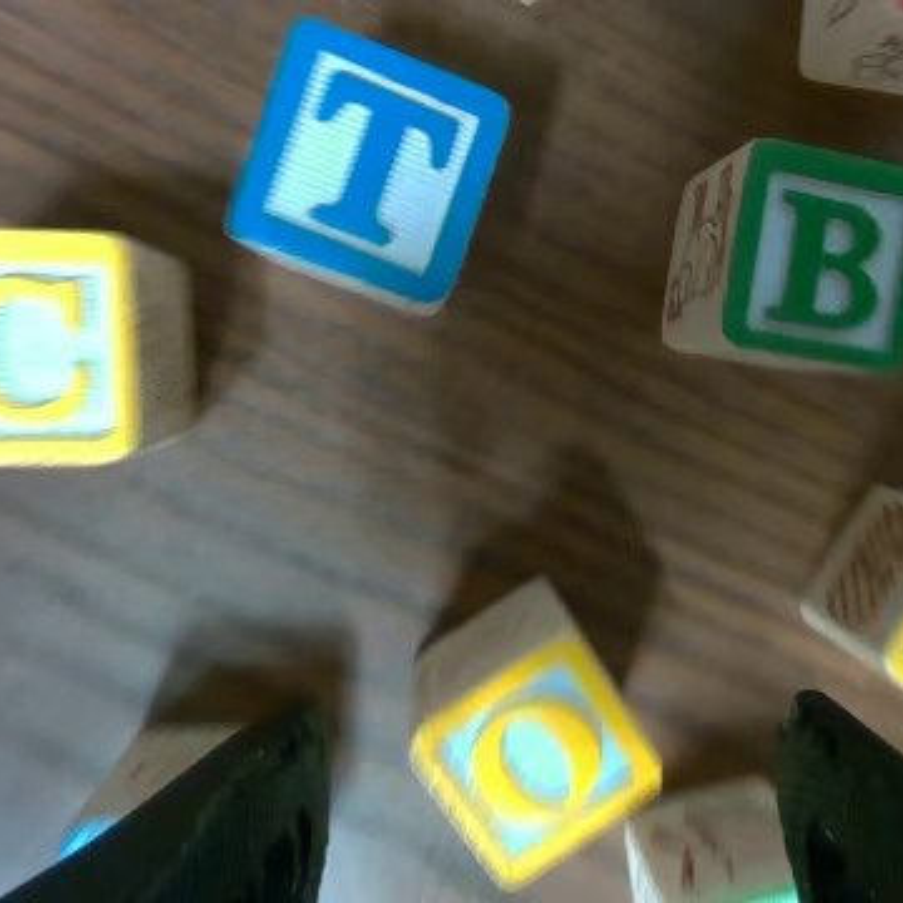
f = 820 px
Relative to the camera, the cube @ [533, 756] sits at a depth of 121 mm.
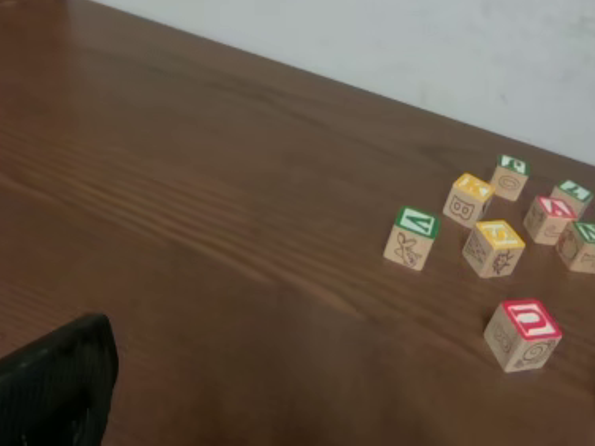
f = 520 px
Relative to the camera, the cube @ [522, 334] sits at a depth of 299 mm.
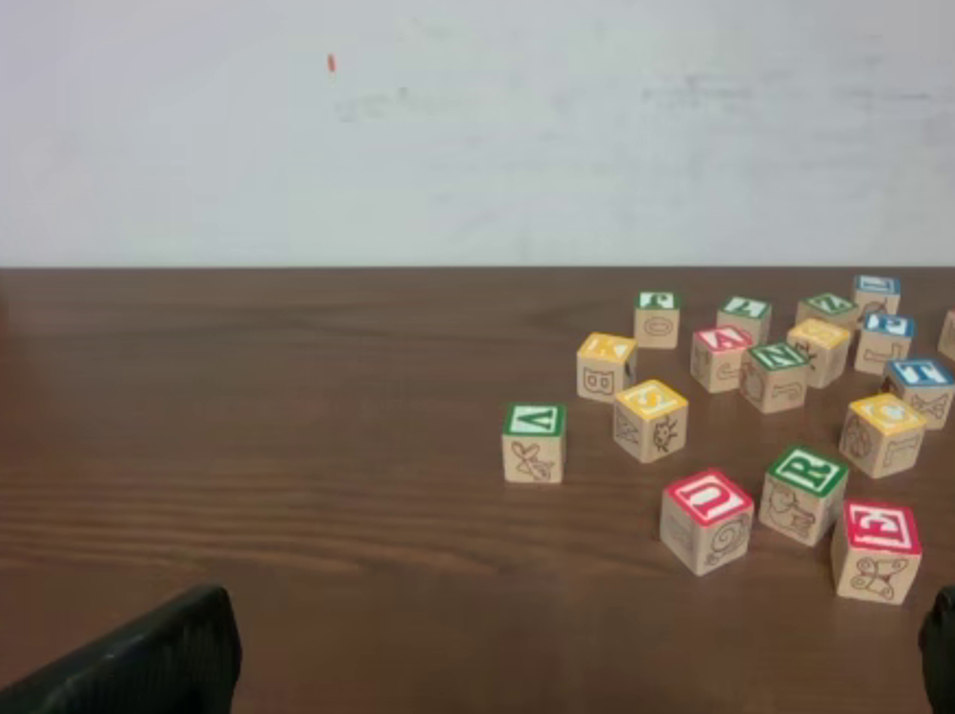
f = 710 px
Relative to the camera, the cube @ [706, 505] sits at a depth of 312 mm.
